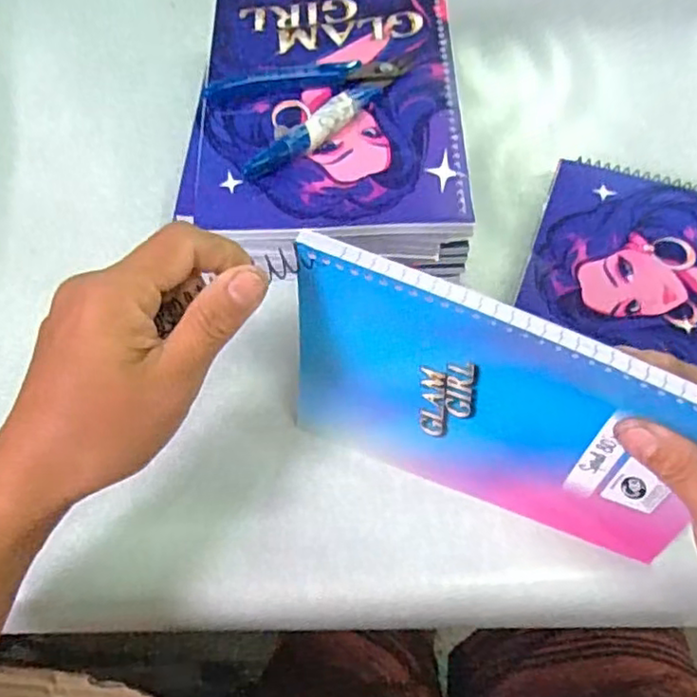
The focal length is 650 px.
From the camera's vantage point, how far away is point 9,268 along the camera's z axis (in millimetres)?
429

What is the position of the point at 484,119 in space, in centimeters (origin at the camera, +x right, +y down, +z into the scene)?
(10.2, -17.2, 49.2)

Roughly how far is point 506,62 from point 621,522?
14.23 inches

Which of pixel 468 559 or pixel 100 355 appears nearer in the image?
pixel 100 355

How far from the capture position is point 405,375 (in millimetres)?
304

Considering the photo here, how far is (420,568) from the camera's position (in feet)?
1.101

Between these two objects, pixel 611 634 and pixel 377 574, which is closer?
pixel 377 574

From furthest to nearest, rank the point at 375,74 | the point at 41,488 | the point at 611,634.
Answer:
the point at 611,634
the point at 375,74
the point at 41,488

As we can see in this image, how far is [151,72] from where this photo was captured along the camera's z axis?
51.0 cm

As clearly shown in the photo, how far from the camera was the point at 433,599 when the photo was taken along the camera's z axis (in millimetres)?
333

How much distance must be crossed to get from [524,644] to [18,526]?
0.385 meters

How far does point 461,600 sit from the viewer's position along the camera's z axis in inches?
13.10

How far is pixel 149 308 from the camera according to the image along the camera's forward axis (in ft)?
0.796

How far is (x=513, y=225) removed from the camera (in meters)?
0.447

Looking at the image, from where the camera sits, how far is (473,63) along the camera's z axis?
50.8 cm

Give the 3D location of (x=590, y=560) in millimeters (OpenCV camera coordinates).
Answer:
(125, 110, 337)

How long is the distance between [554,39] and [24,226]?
1.420 ft

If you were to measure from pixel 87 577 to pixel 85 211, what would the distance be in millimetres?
249

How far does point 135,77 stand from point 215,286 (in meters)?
0.345

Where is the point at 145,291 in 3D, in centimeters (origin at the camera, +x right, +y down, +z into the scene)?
(-7.6, -2.1, 24.0)

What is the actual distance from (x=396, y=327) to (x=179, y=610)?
189mm

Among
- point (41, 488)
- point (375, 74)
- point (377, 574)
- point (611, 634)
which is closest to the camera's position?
point (41, 488)
